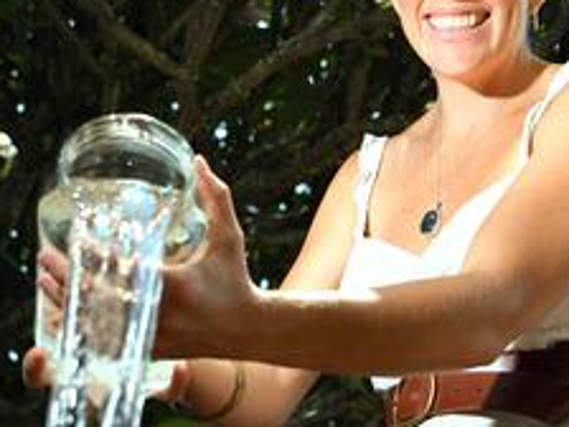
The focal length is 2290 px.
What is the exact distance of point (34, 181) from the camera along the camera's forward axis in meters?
2.85

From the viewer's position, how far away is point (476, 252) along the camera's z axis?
1.27 metres

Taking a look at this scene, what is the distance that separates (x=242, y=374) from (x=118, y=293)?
0.40m

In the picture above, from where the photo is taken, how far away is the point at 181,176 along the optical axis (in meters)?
1.16

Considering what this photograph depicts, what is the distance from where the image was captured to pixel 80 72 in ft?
9.18

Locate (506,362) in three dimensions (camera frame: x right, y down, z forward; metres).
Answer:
(0.14, 0.09, 1.45)

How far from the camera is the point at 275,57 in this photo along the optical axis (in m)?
2.54

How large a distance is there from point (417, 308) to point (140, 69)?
1641 mm

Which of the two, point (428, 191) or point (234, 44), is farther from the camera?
point (234, 44)

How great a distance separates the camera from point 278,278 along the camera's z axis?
3124 millimetres

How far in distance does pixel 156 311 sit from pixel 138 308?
0.08ft

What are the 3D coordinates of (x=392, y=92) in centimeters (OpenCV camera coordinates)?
(14, -15, 290)

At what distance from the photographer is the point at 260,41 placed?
2852mm

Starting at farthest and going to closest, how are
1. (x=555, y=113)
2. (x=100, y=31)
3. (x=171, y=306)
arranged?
1. (x=100, y=31)
2. (x=555, y=113)
3. (x=171, y=306)

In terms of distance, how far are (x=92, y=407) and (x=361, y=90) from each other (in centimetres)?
153

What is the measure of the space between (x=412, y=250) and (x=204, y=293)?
1.53 feet

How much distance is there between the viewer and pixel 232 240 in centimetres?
113

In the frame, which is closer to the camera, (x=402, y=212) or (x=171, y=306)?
(x=171, y=306)

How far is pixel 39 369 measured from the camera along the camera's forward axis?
48.8 inches

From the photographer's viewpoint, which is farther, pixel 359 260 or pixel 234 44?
pixel 234 44

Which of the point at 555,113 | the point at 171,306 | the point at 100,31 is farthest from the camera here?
the point at 100,31

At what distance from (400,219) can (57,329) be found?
0.44 m

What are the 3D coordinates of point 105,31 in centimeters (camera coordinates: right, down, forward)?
(-19, -20, 248)
